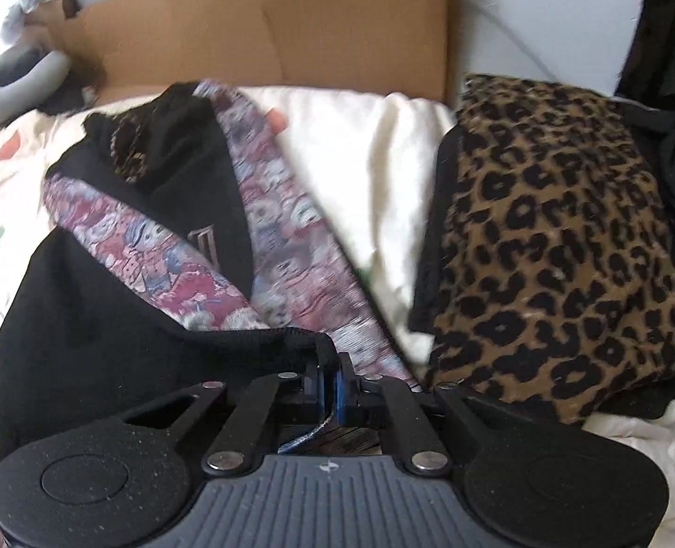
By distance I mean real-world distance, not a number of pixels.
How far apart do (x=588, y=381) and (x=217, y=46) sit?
604 mm

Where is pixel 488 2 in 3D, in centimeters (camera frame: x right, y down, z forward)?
(15.7, -28.2, 25.0)

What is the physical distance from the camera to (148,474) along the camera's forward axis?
0.162 feet

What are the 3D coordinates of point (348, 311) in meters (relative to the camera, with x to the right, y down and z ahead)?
(0.008, 0.026, 0.240)

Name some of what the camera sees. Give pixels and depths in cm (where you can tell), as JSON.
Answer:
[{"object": "grey U-shaped neck pillow", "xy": [16, 77]}, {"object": "brown cardboard sheet", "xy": [287, 31], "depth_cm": 36.6}, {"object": "cream quilt", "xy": [372, 180], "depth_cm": 30.4}, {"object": "folded leopard-print fleece", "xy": [563, 251], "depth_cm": 19.4}]

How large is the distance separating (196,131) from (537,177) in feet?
1.212

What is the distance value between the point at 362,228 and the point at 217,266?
0.123m

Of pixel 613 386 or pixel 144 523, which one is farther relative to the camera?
pixel 613 386

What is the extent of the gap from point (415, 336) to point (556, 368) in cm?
10.2

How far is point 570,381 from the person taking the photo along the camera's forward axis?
0.173 m

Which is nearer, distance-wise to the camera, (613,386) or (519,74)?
(613,386)

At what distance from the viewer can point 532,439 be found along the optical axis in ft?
0.199

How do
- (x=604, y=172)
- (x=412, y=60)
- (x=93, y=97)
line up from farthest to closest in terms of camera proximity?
(x=93, y=97) > (x=412, y=60) > (x=604, y=172)

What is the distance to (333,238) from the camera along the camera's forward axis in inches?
10.82

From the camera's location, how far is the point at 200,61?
0.470 meters

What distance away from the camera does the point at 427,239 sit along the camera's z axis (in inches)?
10.72

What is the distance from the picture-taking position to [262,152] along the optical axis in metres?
0.334

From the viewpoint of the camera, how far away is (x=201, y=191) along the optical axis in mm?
318
